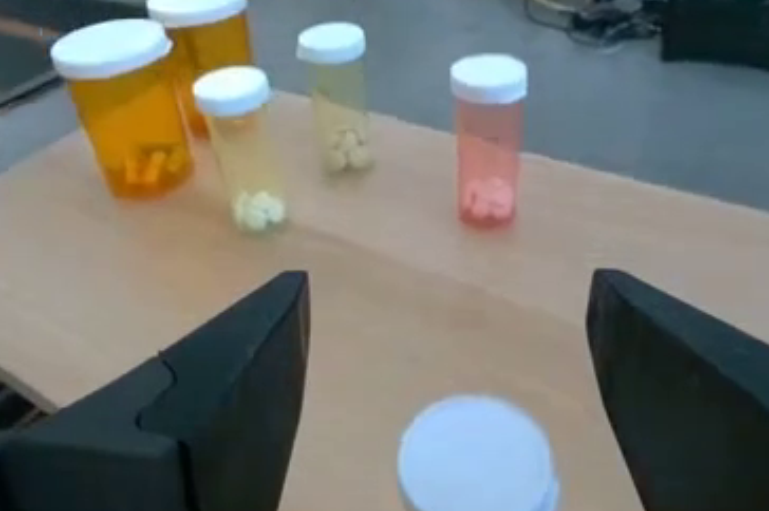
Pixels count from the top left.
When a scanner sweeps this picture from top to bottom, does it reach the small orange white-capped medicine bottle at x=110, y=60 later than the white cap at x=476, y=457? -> No
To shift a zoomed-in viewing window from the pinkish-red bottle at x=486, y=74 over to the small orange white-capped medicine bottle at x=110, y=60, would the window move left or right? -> Left
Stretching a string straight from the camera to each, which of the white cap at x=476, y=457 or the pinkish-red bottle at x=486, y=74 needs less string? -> The white cap
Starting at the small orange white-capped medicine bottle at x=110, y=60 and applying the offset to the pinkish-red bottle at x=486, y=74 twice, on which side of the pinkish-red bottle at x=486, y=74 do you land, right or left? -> Right
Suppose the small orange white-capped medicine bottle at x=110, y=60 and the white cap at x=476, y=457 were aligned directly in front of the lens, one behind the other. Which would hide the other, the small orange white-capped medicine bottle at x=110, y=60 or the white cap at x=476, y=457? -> The white cap
